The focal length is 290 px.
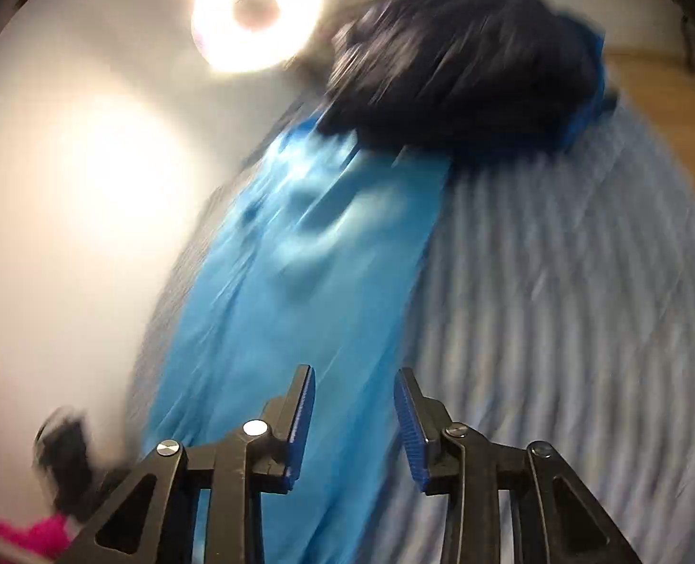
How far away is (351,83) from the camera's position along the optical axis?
25.8 cm

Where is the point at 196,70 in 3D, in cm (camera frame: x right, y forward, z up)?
(-52.4, 71.7, 74.1)

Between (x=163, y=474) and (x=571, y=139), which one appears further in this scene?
(x=571, y=139)

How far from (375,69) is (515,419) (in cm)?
33.2

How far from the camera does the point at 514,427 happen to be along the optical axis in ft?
0.486

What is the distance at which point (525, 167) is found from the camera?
243 millimetres

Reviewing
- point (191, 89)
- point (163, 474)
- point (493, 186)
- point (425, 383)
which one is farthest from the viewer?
point (191, 89)

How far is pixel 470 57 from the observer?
18.0 centimetres

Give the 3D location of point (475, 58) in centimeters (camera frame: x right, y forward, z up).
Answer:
(10.8, 17.8, 19.2)

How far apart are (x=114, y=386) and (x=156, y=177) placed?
0.562 metres

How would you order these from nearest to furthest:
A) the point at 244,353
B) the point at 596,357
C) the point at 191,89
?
the point at 596,357 < the point at 244,353 < the point at 191,89

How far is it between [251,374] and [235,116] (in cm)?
95.2

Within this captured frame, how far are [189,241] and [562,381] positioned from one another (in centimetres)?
85.6

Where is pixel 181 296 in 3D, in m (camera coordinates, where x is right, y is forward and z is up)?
(-0.362, 0.568, -0.029)

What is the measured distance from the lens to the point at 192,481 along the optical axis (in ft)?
0.209

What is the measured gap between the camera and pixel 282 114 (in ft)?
3.506

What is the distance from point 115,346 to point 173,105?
0.724 metres

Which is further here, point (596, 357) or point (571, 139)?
point (571, 139)

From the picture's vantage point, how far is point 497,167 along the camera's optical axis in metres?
0.266

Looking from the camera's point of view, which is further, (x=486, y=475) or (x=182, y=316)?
(x=182, y=316)

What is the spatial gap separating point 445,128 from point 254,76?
1.097 meters

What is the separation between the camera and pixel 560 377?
14.5 cm

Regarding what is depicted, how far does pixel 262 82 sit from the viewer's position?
3.203ft
